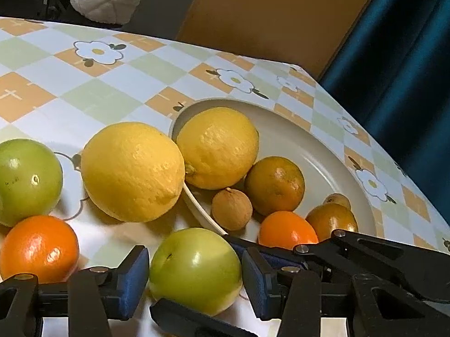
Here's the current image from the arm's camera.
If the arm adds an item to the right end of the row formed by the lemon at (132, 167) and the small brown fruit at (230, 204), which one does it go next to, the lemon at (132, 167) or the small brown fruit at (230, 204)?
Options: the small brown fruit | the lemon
the small brown fruit
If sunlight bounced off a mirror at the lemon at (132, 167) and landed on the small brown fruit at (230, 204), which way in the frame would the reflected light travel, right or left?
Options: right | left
right
